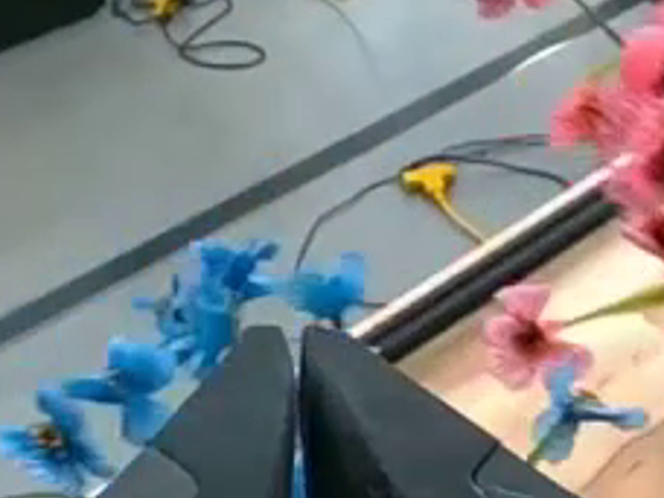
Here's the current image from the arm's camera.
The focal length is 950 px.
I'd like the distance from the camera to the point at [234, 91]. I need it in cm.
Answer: 240.0 centimetres.
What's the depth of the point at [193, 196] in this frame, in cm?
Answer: 210.6 centimetres.
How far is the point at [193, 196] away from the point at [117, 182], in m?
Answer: 0.200 metres.
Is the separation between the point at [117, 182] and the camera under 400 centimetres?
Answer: Yes.
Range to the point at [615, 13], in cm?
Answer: 249.8 centimetres.
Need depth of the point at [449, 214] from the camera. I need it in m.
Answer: 1.996 metres.
